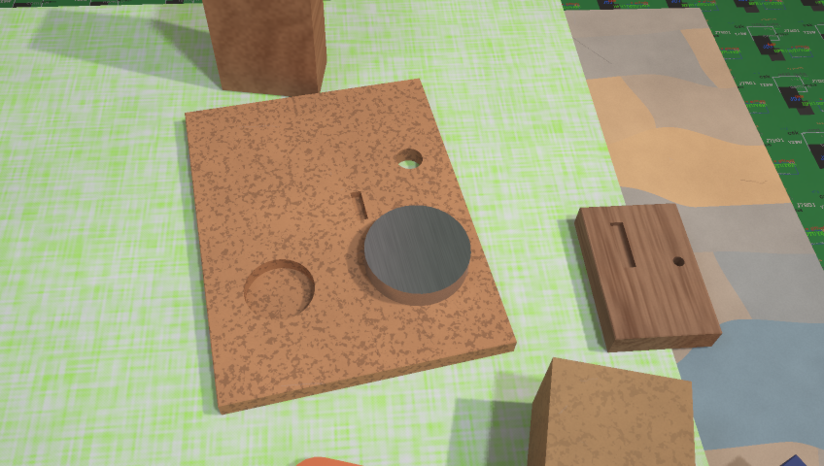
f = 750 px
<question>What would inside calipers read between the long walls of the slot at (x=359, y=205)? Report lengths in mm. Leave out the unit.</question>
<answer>6</answer>
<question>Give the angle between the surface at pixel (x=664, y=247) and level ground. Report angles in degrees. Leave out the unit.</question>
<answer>0</answer>
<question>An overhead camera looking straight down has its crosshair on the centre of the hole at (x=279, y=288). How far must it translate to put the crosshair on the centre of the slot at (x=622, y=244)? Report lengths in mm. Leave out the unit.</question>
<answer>176</answer>
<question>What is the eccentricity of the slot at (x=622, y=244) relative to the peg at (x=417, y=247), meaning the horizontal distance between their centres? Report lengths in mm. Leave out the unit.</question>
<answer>107</answer>
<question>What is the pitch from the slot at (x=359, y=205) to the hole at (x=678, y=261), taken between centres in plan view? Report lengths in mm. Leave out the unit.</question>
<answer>167</answer>
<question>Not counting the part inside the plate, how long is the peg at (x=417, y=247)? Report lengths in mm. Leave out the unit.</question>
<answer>12</answer>
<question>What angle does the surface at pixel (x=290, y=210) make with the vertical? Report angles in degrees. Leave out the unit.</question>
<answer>90</answer>
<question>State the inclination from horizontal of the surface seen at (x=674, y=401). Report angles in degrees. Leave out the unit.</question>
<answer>0</answer>
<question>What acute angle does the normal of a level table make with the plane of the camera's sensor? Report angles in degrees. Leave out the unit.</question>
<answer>55</answer>
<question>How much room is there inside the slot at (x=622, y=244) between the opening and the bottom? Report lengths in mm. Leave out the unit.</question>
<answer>3</answer>
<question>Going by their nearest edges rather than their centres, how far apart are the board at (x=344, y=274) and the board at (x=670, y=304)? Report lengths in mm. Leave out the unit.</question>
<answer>46</answer>
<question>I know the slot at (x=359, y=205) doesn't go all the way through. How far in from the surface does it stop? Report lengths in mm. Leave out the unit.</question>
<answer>5</answer>
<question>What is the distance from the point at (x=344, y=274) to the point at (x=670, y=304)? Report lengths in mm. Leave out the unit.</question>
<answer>161</answer>
